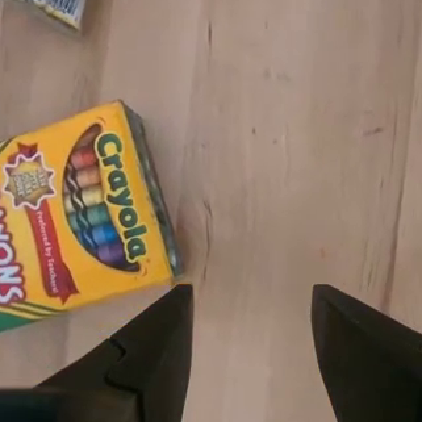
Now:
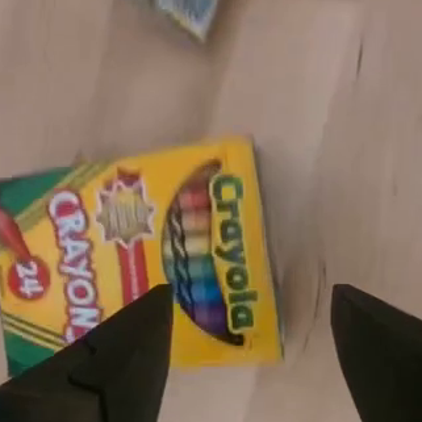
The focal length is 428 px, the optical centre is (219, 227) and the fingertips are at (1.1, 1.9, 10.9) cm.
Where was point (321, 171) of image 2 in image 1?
[195, 125]
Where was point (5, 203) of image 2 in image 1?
out of view
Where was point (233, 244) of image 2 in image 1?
[121, 190]
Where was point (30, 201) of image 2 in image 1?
out of view
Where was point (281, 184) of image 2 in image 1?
[164, 141]
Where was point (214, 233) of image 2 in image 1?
[104, 184]
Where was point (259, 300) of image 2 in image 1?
[148, 231]
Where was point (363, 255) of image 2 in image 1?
[237, 188]
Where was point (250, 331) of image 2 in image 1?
[143, 258]
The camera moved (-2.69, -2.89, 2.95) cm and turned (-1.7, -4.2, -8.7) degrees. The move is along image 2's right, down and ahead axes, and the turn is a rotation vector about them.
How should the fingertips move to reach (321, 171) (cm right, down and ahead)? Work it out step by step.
Match in image 1: (195, 125)
Lens distortion: small
Without the rotation = (195, 125) rotated by (1.7, 4.2, 8.7) degrees = (243, 111)
Shift in x = 243 - 321 = -78 px
Pixels from centre = 243 - 219 = 24 px
Depth = (focal length * move right - pixels from centre * move ahead) / shift = (428 * (-2.69) - 24 * 2.95) / (-78) = (-1151.32 - 70.8) / (-78) = -1222.12 / (-78) = 15.7 cm
Right of the camera = (x - centre x) * depth / focal length = (321 - 219) * 15.7 / 428 = 3.7 cm
Down from the camera = (y - centre y) * depth / focal length = (171 - 227) * 15.7 / 428 = -2.1 cm
Offset = (right, down, depth) - fingertips = (3.7, -2.1, 15.7) - (1.1, 1.9, 10.9) = (2.6, -4.0, 4.8) cm
Between the fingers? no
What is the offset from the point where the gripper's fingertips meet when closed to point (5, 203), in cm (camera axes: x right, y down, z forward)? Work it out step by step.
Match in image 1: out of view, so can't triangulate
Depth by eye ~ 14.7 cm
Right of the camera = (x - centre x) * depth / focal length = (5 - 219) * 14.7 / 428 = -7.3 cm
Down from the camera = (y - centre y) * depth / focal length = (203 - 227) * 14.7 / 428 = -0.8 cm
Offset = (right, down, depth) - fingertips = (-7.3, -0.8, 14.7) - (1.1, 1.9, 10.9) = (-8.4, -2.7, 3.8) cm
Between the fingers? no
